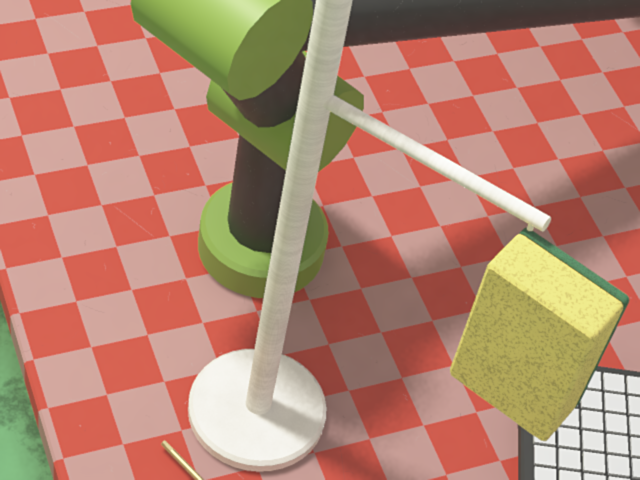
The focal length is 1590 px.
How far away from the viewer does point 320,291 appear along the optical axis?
1.293 meters

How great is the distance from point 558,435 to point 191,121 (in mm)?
426

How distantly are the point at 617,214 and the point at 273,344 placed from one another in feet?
1.335

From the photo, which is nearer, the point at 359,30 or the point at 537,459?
the point at 359,30

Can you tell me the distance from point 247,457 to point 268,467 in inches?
0.70

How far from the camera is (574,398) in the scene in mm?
923

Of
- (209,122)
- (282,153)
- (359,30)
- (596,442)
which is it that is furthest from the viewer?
(209,122)

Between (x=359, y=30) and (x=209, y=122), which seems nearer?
(x=359, y=30)

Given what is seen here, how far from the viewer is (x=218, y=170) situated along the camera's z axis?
136.0 centimetres

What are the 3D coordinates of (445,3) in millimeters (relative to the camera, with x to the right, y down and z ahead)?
(87, -164, 1103)

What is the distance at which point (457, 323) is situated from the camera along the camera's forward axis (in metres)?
1.291

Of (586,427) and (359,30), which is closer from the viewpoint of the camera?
(359,30)

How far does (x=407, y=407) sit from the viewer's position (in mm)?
1234

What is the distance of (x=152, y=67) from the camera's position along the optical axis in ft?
4.676

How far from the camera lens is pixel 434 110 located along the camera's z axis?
143.9 cm

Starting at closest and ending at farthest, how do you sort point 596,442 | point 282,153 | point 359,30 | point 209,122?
1. point 359,30
2. point 282,153
3. point 596,442
4. point 209,122

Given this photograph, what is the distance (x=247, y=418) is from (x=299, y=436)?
41 mm

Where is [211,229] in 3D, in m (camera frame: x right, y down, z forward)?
(-0.087, -0.008, 1.273)

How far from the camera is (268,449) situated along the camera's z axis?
1.177 m

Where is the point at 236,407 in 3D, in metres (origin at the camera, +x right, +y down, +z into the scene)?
(-0.063, 0.126, 1.196)

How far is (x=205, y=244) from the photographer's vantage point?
1.269 metres

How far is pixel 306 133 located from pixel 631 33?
0.677 m

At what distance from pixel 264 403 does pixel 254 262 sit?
12.8cm
